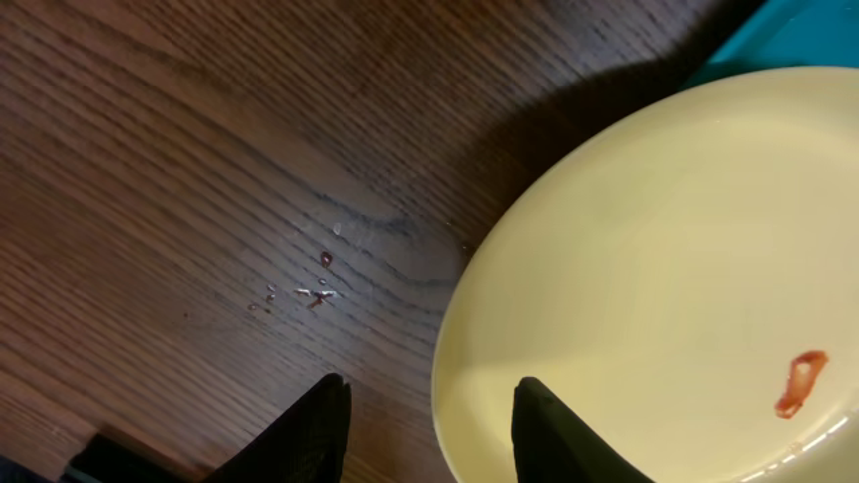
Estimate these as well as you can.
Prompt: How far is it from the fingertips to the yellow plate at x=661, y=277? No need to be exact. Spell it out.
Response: Ten centimetres.

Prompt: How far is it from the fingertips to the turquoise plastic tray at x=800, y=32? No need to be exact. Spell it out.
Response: Fifteen centimetres.

